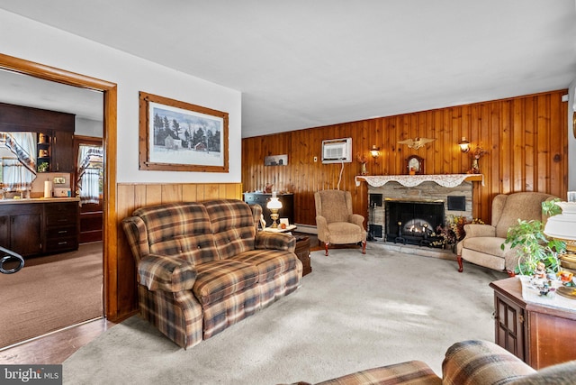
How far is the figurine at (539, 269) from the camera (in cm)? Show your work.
Endpoints: (540, 261), (540, 279)
Physical span ≈ 11.8 cm
Span in pixels = 279 − 261 = 18 px
Focal length ≈ 280 px
Distance = focal length × physical span / span in pixels = 280 × 11.8 / 18 = 183.6 cm
